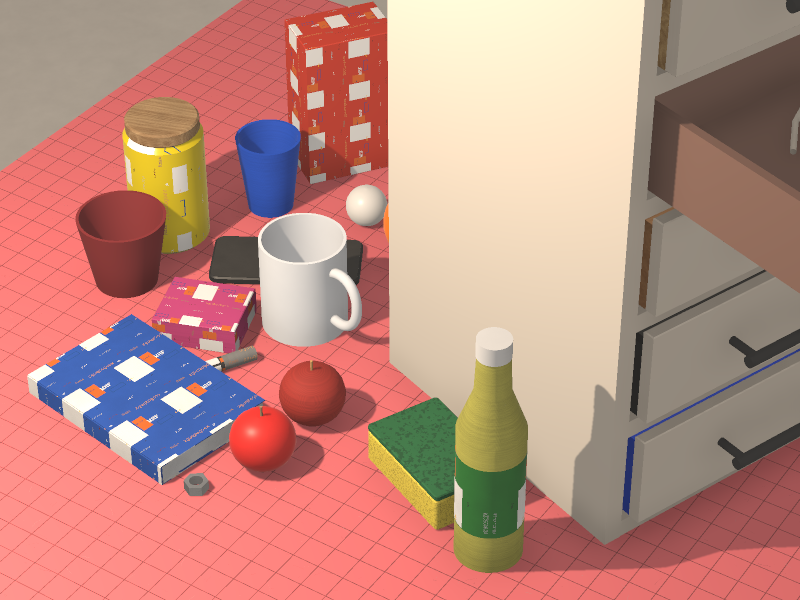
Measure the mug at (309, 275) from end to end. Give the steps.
Actual size: about 12.8 cm
Edge pixels: (306, 213), (313, 345)
Size in the image = sqrt((313 - 306)^2 + (345 - 213)^2) = 132 px
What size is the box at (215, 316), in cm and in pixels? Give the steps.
Actual size: about 8.9 cm
Edge pixels: (158, 308), (250, 322)
Size in the image = sqrt((250 - 158)^2 + (322 - 308)^2) = 93 px
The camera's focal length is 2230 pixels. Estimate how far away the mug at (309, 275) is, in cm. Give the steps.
Depth = focal length * actual size / size in the image = 2230 * 12.8 / 132 = 216.2 cm
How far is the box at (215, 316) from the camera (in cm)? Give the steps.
Depth = focal length * actual size / size in the image = 2230 * 8.9 / 93 = 213.4 cm
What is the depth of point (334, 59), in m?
2.284
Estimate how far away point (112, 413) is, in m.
2.035
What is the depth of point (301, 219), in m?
2.155
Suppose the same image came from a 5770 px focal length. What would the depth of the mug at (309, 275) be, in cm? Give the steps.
Depth = focal length * actual size / size in the image = 5770 * 12.8 / 132 = 559.5 cm
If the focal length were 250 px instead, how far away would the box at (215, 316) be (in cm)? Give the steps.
Depth = focal length * actual size / size in the image = 250 * 8.9 / 93 = 23.9 cm
